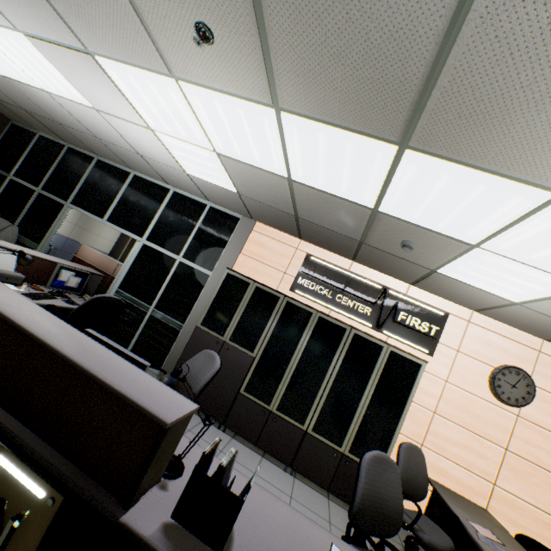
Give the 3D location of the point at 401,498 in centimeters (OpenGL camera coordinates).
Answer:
(104, -185, -228)

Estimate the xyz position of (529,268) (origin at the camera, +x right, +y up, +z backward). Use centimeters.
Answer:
(238, 7, -258)

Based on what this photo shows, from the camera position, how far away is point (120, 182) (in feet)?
19.7

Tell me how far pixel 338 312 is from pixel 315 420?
5.53 feet

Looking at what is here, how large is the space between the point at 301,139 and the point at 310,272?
2745 mm

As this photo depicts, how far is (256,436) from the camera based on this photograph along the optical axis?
393 cm

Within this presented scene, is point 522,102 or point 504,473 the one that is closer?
point 522,102

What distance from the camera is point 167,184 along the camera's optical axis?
5.77 meters

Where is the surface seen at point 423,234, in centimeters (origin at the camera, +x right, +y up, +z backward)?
(155, 43, -290)

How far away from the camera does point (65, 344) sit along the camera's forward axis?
1.49m

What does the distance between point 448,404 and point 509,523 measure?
1.59m

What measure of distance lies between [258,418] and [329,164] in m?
3.49

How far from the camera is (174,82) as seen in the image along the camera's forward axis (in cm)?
245

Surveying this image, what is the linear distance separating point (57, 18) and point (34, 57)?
1.30m

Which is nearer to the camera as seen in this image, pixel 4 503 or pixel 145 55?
pixel 4 503

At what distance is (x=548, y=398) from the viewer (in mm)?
3961

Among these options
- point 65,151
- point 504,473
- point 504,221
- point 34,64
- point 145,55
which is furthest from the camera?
point 65,151

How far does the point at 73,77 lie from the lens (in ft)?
10.7

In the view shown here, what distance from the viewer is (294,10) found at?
1.43 metres

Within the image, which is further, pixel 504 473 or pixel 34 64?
pixel 504 473

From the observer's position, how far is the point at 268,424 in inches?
155

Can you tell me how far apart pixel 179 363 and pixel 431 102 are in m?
4.36

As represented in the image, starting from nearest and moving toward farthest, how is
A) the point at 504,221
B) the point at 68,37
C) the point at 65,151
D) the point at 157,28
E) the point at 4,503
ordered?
the point at 4,503, the point at 157,28, the point at 504,221, the point at 68,37, the point at 65,151
